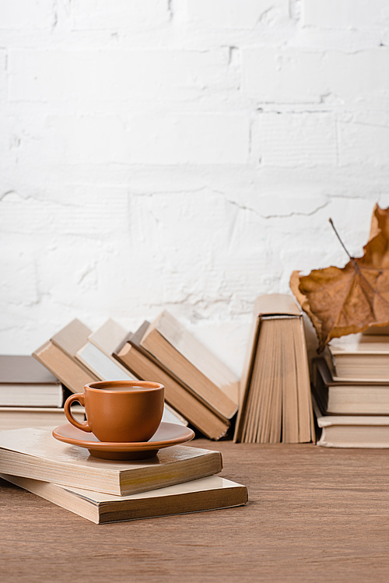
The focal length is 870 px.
(1) How far should the jaws open to grab the cup handle?
Solution: 0.8 inches
(2) How far is the brown saucer at pixel 124,448 from the brown ceramic cup at pixel 120,409?
Solution: 1.5 inches
(3) Guess the length of the cup handle.
Solution: 1.5 inches
(4) Can u tell how long the brown ceramic cup at pixel 120,409 is
Solution: 3.9 inches
(5) Work out how long the brown saucer is.
Solution: 5.4 inches
